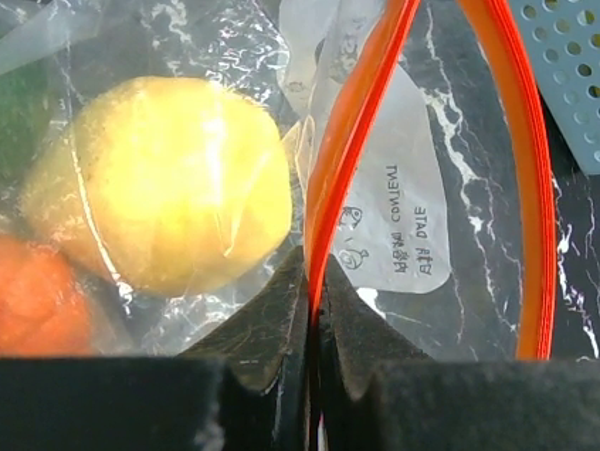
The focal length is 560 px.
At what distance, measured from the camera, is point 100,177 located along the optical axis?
18.5cm

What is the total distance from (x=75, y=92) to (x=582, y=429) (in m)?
0.222

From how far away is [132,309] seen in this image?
0.203 metres

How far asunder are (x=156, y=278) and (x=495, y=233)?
0.700 feet

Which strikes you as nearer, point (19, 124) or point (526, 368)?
point (526, 368)

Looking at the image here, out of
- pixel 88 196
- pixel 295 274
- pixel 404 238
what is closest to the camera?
pixel 295 274

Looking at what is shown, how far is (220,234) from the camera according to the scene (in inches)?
7.49

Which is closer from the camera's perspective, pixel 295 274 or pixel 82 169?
pixel 295 274

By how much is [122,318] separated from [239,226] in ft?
0.182

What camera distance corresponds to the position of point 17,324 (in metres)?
0.186

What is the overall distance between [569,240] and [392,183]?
151mm

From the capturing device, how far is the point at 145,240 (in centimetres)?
18.6

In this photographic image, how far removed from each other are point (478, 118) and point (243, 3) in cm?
15.5

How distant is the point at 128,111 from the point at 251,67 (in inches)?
3.40

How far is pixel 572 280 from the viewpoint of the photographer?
36.1cm

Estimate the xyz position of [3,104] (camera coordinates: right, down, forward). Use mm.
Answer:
(-108, -44, 203)

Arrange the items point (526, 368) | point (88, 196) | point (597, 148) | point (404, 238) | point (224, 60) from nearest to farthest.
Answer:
1. point (526, 368)
2. point (88, 196)
3. point (224, 60)
4. point (404, 238)
5. point (597, 148)

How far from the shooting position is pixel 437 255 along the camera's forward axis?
0.304m

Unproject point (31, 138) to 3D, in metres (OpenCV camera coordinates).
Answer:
(-0.099, -0.032, 0.206)

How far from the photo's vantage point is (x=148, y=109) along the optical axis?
186 millimetres

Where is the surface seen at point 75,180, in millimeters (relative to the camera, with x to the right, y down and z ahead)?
(-75, -15, 188)

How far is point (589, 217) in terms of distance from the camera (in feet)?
1.220

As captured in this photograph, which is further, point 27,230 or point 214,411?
point 27,230
